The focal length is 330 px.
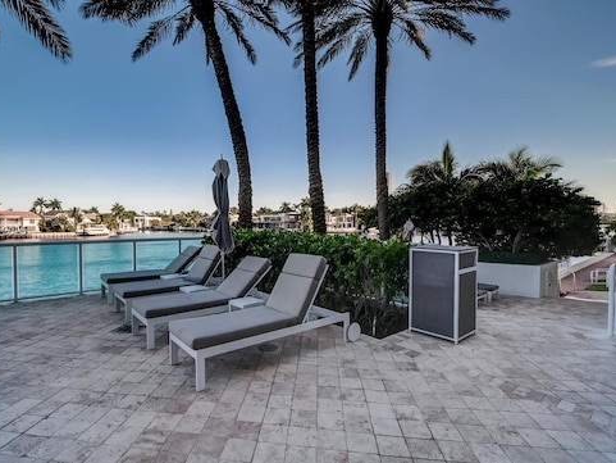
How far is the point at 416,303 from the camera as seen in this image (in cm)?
458

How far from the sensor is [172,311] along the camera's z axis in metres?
3.79

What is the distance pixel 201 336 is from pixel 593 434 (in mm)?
2953

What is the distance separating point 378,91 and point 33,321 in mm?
9864

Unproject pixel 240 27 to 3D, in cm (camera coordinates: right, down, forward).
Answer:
(-228, -663, 1045)

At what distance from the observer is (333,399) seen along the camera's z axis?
9.00 feet

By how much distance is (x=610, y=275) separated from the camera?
477cm

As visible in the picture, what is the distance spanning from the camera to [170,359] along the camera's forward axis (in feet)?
10.7

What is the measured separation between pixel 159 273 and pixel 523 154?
736 inches

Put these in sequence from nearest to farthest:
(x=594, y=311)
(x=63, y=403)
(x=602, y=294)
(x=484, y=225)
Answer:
(x=63, y=403) → (x=594, y=311) → (x=484, y=225) → (x=602, y=294)

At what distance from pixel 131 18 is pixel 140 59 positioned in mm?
1362

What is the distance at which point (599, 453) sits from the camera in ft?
7.30

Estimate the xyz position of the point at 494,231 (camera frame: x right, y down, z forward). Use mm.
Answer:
(5406, 11, 10280)

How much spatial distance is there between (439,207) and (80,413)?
33.6ft

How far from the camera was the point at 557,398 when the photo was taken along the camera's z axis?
2.96 m

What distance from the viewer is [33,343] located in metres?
3.70

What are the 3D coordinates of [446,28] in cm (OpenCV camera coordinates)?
(420, -628, 1068)

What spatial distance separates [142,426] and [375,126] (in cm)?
965

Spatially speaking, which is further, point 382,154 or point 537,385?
point 382,154

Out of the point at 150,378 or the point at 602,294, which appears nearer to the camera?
the point at 150,378

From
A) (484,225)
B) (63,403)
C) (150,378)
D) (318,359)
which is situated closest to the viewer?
(63,403)

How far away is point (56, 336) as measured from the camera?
3.95 meters
